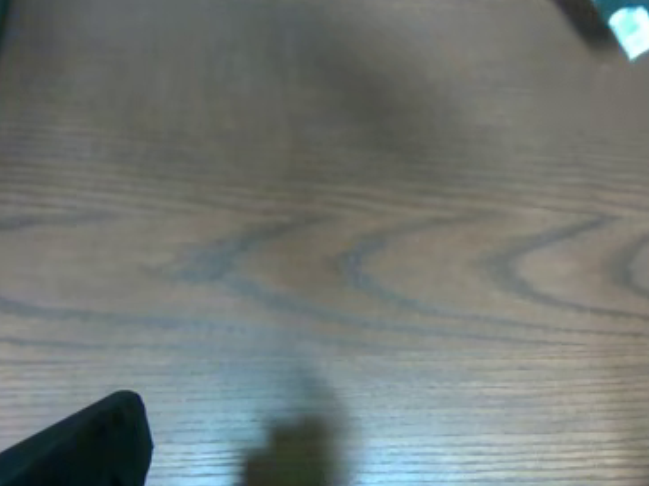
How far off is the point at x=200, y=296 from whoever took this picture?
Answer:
0.402 m
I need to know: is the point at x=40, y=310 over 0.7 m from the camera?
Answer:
no
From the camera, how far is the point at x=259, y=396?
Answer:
0.393 m
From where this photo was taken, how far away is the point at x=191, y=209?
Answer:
0.411 m
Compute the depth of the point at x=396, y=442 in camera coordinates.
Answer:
0.390 m
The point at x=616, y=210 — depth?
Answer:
0.420 m
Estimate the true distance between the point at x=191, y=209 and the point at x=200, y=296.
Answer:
0.059 m
